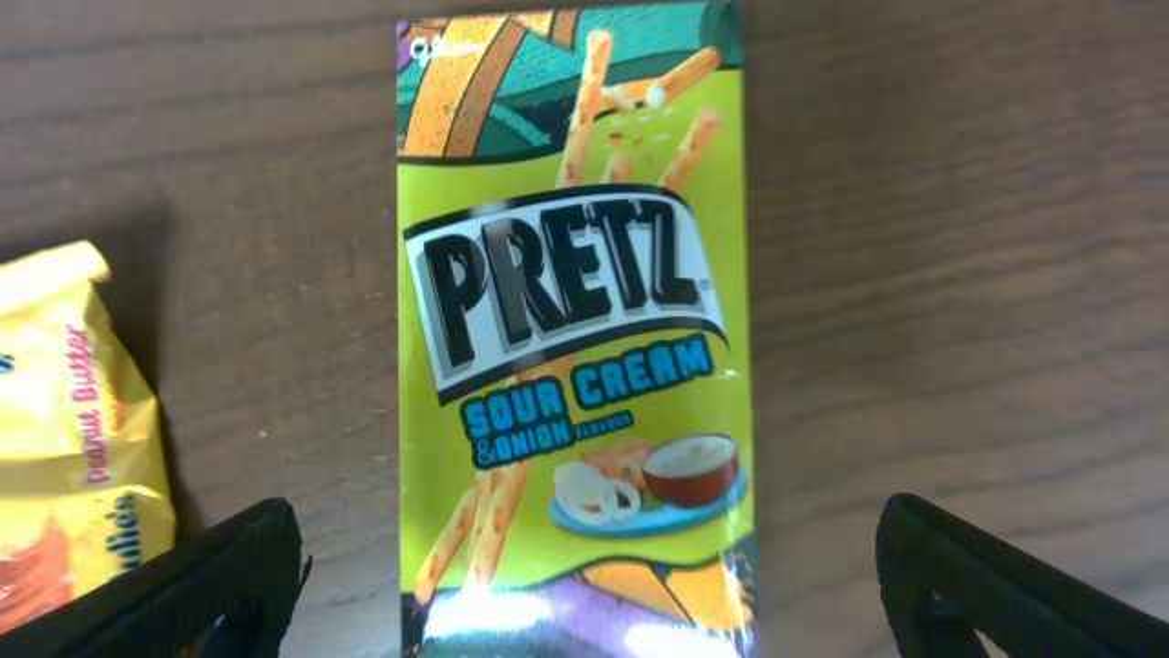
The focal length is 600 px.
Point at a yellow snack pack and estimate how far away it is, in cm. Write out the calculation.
Location: (574, 346)
Opposite edges: (399, 337), (748, 327)
Size in the image = √((748 - 399)² + (337 - 327)²) = 349 px
True size ≈ 7.4 cm
Depth = focal length · true size / size in the image = 600 · 7.4 / 349 = 12.7 cm
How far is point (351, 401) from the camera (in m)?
0.155
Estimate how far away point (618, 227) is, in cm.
12.6
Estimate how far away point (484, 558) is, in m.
0.121
